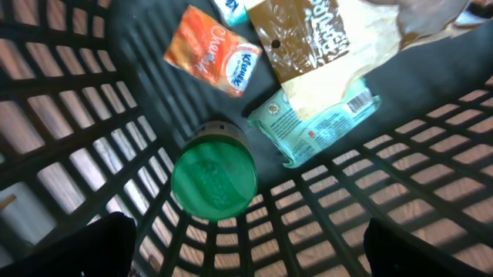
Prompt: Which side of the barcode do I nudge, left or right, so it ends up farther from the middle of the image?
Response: Left

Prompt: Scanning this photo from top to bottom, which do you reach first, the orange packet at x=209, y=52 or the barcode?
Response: The orange packet

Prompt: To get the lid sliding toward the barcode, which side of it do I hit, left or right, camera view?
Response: Left

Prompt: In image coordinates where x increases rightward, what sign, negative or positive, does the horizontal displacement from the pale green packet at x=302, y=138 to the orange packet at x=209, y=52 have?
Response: Negative

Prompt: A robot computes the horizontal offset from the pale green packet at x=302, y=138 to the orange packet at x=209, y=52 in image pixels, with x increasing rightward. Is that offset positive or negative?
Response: Negative

